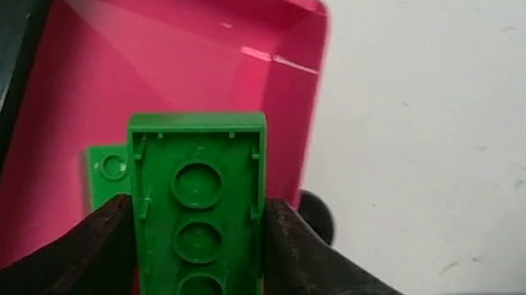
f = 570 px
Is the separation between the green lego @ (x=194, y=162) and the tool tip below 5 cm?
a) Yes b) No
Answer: a)
